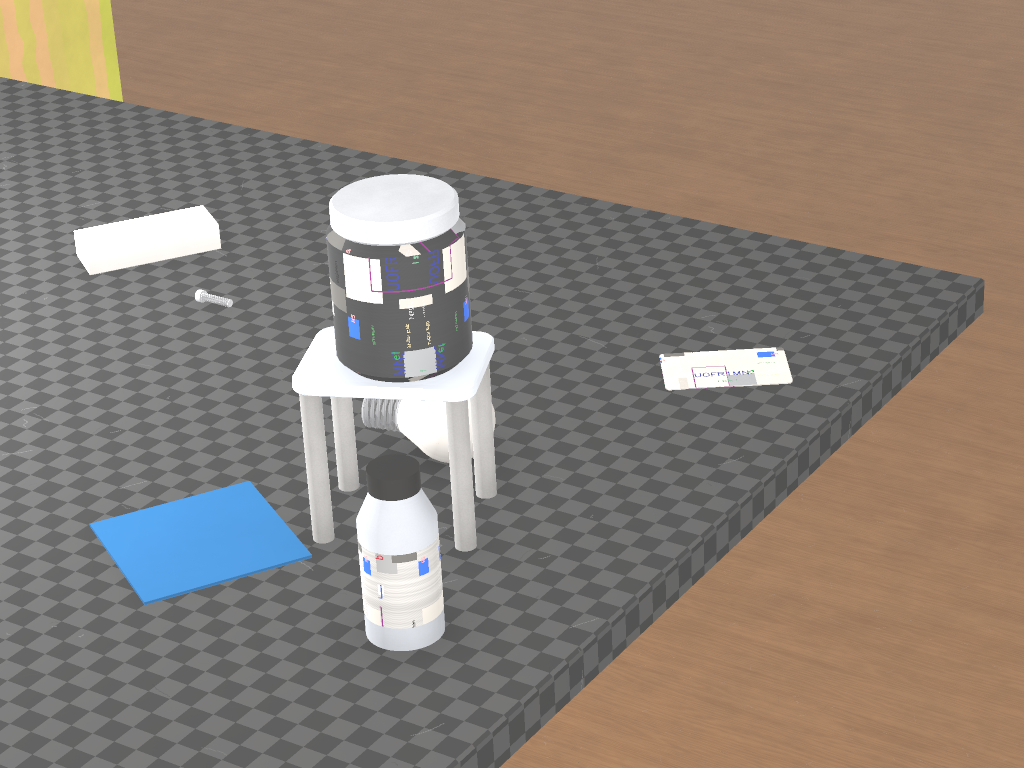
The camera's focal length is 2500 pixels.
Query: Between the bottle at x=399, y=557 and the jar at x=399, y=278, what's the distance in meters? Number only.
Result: 0.16
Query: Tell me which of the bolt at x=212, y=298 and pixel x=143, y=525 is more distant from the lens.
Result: bolt at x=212, y=298
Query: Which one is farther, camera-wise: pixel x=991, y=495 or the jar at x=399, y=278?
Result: pixel x=991, y=495
